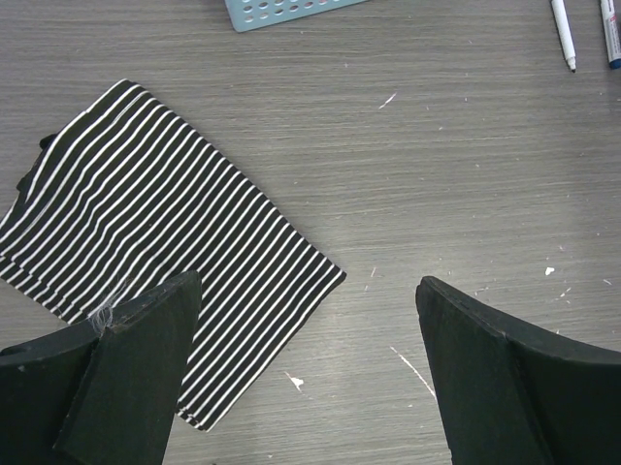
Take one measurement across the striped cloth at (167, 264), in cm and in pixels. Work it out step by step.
True size ≈ 27.3 cm
Opposite edges: (41, 154), (274, 357)
Apparent size = sqrt((274 - 41)^2 + (357 - 154)^2) = 309 px
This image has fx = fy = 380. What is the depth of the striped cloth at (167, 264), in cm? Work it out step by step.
Depth = focal length * true size / apparent size = 380 * 27.3 / 309 = 33.6 cm
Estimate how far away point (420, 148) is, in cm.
38.5
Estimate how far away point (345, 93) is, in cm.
38.2
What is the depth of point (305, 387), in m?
0.361
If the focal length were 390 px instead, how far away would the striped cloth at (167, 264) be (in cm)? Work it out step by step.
Depth = focal length * true size / apparent size = 390 * 27.3 / 309 = 34.5 cm
